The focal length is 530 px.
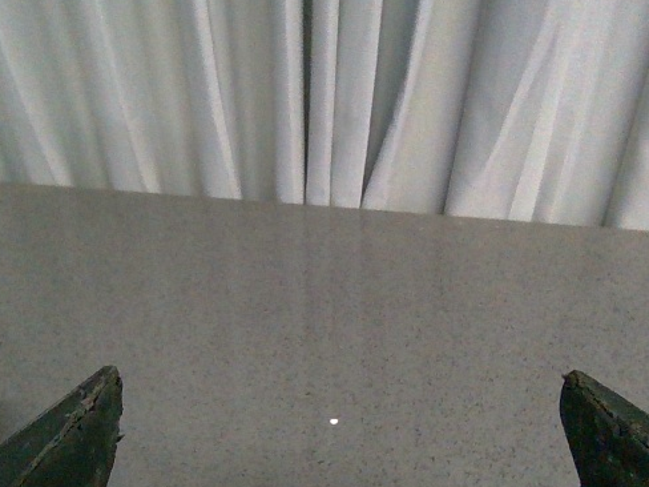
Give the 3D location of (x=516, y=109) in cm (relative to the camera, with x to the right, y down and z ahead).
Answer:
(19.8, -13.8, 56.3)

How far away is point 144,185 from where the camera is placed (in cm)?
74.2

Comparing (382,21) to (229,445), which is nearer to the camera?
(229,445)

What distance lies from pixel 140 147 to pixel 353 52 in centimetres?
32.4

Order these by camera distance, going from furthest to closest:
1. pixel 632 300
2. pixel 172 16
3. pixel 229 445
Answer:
pixel 172 16, pixel 632 300, pixel 229 445

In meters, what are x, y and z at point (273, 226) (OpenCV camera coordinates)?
(-0.064, -0.020, 0.655)

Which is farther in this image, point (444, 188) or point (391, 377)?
point (444, 188)

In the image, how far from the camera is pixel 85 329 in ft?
1.560

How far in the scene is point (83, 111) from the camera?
0.711 m

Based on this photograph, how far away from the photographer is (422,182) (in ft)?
2.190

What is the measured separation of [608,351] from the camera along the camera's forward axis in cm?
45.3

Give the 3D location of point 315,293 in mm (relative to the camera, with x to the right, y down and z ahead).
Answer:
(-9, 50, 529)

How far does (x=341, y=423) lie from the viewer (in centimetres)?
38.2

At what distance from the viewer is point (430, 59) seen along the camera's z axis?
57.5cm

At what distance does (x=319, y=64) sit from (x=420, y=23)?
11.3cm

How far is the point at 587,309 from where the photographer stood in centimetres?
50.5

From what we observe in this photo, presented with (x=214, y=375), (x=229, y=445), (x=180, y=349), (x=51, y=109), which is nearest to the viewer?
(x=229, y=445)

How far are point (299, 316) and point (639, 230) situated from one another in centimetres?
42.6

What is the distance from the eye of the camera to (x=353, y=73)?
1.913 feet

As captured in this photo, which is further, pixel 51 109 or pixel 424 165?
pixel 51 109

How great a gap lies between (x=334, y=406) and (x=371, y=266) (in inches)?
8.09

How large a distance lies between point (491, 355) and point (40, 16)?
66.1 centimetres

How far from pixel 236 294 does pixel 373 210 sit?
0.240 m
